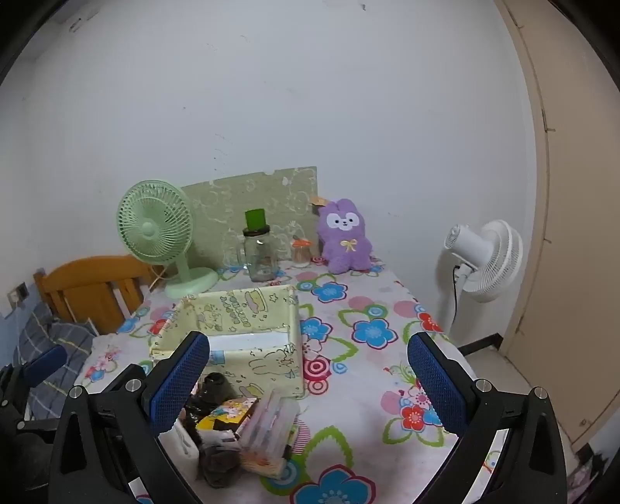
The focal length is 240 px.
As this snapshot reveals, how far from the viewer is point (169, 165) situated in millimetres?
619

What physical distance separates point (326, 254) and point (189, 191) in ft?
1.548

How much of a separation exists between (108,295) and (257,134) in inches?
33.60

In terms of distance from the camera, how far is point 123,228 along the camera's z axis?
1.533 ft

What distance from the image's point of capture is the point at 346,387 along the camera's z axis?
11.89 inches

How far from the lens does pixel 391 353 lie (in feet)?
1.143

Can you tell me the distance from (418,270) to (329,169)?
495mm

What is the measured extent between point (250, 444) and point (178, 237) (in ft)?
1.572

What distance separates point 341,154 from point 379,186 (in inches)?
6.27

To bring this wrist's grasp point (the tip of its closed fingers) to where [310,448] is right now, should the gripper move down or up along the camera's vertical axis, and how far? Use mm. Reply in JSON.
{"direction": "down", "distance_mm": 176}

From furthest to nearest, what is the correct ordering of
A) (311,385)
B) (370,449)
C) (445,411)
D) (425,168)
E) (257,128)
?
(425,168), (257,128), (311,385), (370,449), (445,411)

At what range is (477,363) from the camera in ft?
3.446

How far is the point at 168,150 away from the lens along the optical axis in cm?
59.9

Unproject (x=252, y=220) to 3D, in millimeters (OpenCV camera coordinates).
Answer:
(-142, -116, 589)

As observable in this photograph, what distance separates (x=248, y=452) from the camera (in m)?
0.178

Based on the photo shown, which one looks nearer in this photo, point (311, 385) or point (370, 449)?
point (370, 449)

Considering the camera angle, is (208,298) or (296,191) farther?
(296,191)

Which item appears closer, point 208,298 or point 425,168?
point 208,298

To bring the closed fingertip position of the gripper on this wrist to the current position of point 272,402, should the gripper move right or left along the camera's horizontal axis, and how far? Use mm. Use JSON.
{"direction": "left", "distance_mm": 43}

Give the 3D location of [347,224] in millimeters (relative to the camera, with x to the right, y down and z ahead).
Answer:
(109, -114, 646)

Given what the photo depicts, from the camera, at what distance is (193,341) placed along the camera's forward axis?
9.7 cm

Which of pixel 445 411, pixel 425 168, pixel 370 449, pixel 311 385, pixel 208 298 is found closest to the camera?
pixel 445 411

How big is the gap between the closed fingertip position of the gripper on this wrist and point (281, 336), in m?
0.293

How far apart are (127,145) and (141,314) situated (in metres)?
0.566

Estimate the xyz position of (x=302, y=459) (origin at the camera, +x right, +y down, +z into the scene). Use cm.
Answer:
(-0.6, 21.9, 20.5)

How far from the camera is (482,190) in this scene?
738mm

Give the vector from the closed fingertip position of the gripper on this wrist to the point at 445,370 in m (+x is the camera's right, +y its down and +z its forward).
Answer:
(0.049, 0.002, -0.058)
